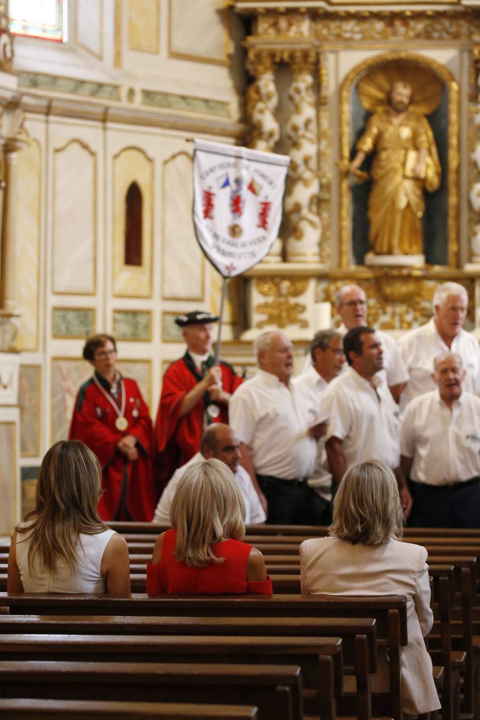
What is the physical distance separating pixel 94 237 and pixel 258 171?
654 centimetres

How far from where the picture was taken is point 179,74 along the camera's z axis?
21453mm

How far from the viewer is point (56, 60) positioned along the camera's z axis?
66.0 ft

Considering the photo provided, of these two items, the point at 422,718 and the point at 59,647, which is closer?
the point at 59,647

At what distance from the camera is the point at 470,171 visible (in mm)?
21984

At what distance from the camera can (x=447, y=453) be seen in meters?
11.9

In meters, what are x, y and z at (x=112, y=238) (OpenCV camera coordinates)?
(-1.14, -1.09, 20.64)

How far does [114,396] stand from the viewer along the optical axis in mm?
14469

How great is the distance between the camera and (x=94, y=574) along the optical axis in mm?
6879

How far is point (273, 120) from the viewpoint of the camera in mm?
21750

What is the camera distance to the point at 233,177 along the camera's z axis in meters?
13.8

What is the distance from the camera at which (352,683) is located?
6.50 m

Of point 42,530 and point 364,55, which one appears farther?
point 364,55

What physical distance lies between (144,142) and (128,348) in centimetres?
189

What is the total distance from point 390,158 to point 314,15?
1543 mm

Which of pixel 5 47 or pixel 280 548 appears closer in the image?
pixel 280 548

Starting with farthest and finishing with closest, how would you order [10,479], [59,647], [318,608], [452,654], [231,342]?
1. [231,342]
2. [10,479]
3. [452,654]
4. [318,608]
5. [59,647]

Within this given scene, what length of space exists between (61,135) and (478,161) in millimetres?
4187

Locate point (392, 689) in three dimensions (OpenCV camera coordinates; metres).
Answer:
(0.42, 0.92, 6.41)

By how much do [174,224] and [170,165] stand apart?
1.82ft

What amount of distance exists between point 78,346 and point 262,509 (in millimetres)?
8600

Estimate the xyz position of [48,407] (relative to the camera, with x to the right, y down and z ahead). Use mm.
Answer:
(-1620, 400, 19484)

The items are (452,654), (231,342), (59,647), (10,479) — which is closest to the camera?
(59,647)
